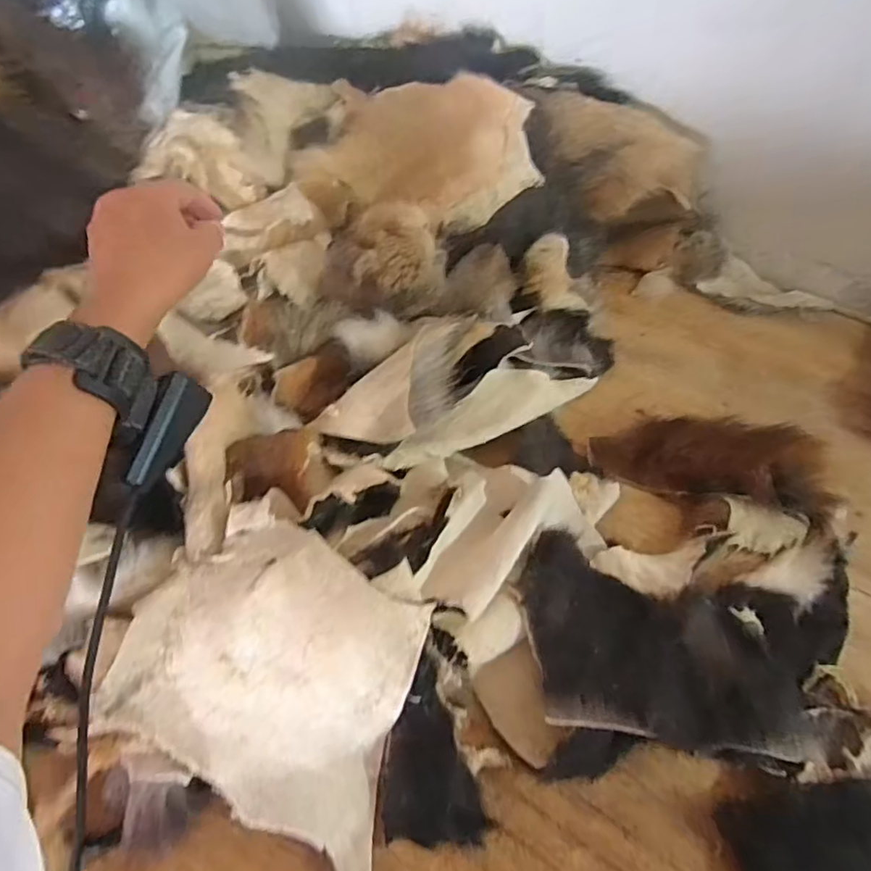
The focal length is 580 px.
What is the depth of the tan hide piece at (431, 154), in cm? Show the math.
Edges: (292, 176), (528, 144)
Physical size ≈ 20.3 cm
Size in the image = √((528 - 292)² + (176 - 144)²) = 238 px
Distance = focal length · physical size / size in the image = 580 · 20.3 / 238 = 49.5 cm
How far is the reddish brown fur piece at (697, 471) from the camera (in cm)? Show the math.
Edges: (588, 455), (838, 501)
Physical size ≈ 19.5 cm
Size in the image = √((838 - 588)² + (501 - 455)²) = 254 px
Distance = focal length · physical size / size in the image = 580 · 19.5 / 254 = 44.5 cm
